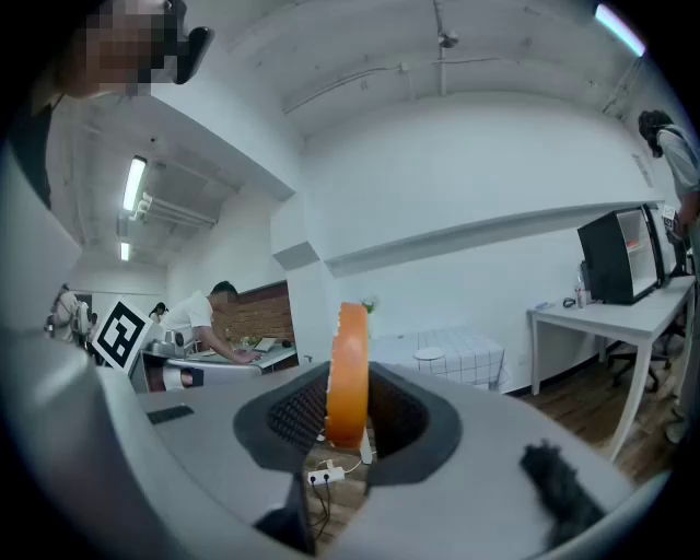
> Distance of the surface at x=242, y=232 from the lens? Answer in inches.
Roughly 76.6 inches from the viewpoint.
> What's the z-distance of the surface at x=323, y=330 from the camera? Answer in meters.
Looks like 1.242 meters.
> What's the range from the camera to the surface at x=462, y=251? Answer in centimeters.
The surface at x=462, y=251 sits about 109.2 centimeters away.
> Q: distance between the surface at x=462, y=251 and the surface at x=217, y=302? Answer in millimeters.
Roughly 1954 millimeters in a straight line.
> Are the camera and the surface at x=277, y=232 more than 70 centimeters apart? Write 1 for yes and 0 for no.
1
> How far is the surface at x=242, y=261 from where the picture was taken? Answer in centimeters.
About 185.5 centimeters from the camera.
